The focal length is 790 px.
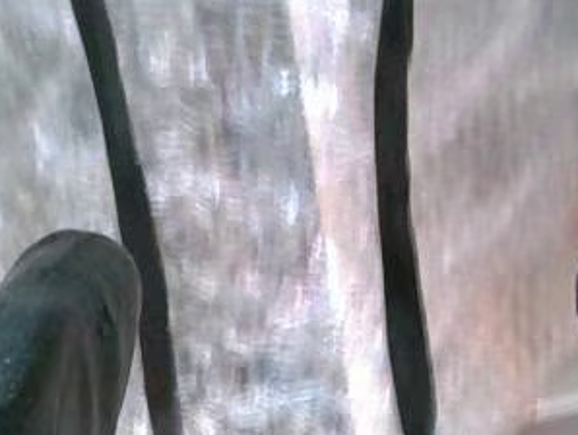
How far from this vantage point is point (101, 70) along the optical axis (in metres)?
0.204

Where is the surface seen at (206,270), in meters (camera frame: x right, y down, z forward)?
(-0.021, 0.014, 0.207)

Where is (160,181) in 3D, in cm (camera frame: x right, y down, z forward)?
(-3.3, -0.9, 20.4)

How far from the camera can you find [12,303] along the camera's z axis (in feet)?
0.252

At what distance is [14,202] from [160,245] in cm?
5.6

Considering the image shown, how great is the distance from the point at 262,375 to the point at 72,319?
0.464 feet

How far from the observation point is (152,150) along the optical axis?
0.202m

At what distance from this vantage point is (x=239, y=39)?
0.179 meters

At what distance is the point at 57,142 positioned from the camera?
0.223m

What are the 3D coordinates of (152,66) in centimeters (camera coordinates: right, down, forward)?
(-3.3, -3.6, 19.4)

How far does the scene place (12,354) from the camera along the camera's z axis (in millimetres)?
68

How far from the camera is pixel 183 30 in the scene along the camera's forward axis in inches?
7.28

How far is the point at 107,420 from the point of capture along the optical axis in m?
0.087

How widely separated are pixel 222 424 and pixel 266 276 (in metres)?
0.051

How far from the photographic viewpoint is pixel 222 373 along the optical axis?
21.7 cm
